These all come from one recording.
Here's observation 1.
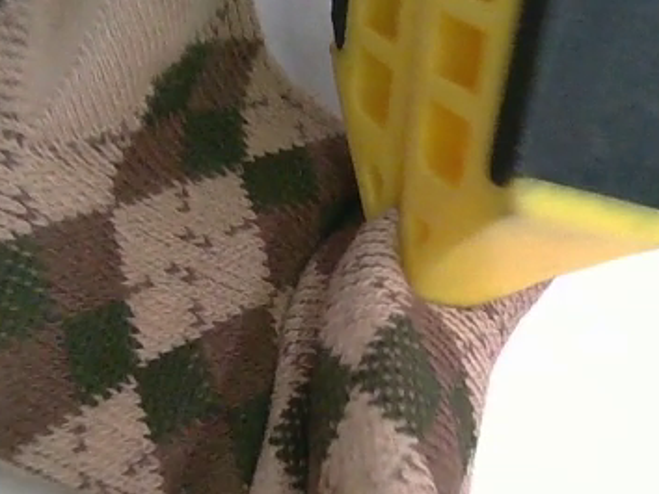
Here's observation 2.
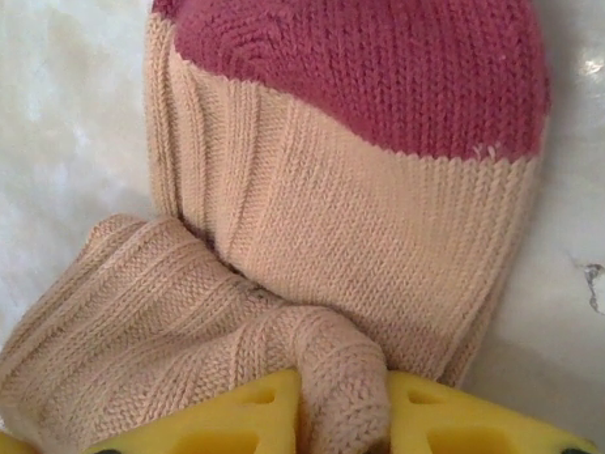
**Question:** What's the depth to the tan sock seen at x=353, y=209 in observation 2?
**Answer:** 8.8 centimetres

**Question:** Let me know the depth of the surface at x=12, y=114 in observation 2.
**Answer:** 18.0 centimetres

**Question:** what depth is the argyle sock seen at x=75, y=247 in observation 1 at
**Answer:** 10.9 centimetres

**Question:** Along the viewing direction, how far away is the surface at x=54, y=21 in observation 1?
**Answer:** 11.1 centimetres

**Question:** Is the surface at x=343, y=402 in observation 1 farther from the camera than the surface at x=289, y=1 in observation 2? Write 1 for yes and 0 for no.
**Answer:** 1

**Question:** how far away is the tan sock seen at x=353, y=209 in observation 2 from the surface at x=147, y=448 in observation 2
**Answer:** 4.6 centimetres

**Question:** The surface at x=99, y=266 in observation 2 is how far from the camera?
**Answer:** 11.6 centimetres

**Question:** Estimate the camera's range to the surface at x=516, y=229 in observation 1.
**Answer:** 8.6 centimetres

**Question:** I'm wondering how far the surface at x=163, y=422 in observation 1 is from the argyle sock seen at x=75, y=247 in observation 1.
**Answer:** 2.8 centimetres

